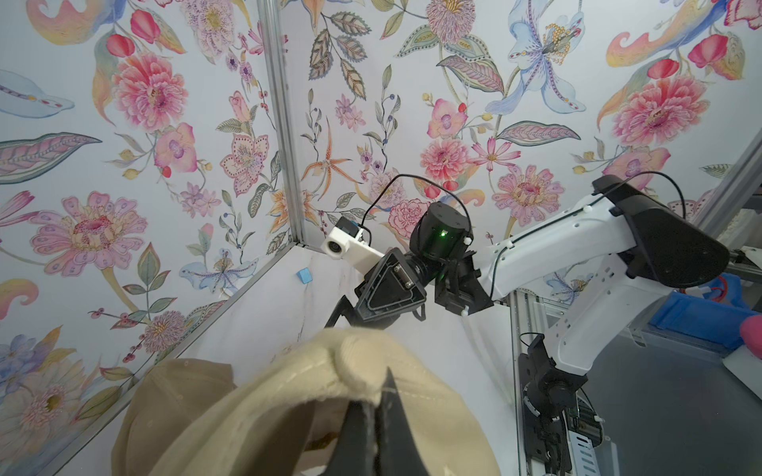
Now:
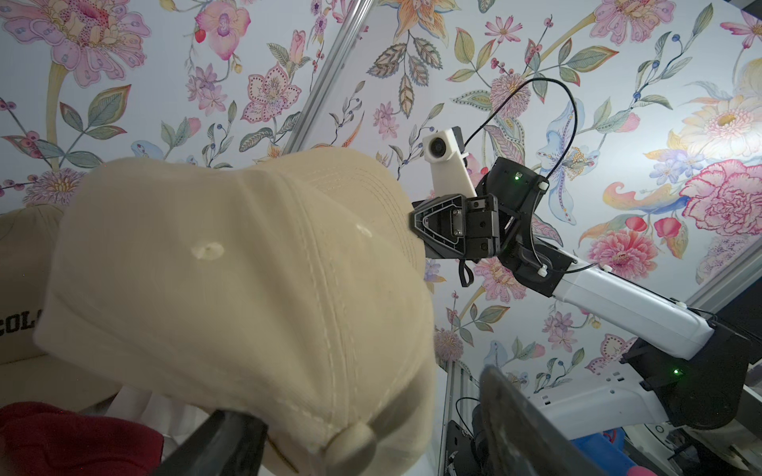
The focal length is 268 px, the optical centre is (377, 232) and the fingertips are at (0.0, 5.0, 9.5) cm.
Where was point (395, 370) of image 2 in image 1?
out of view
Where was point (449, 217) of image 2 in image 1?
[393, 276]
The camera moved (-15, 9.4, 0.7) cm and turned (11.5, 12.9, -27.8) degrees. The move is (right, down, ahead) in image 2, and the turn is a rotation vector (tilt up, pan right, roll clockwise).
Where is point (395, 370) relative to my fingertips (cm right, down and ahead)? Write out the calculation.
Same point in image 1: out of view, so can't triangulate
Estimated depth ≈ 8.6 cm
Right of the camera ≈ 0.6 cm
Down from the camera ≈ 4.2 cm
Offset = (right, down, depth) - fingertips = (0.6, 4.2, 8.6) - (0.0, 5.0, 9.5) = (0.6, -0.8, -0.9) cm
Is that point where the fingertips would close? maybe
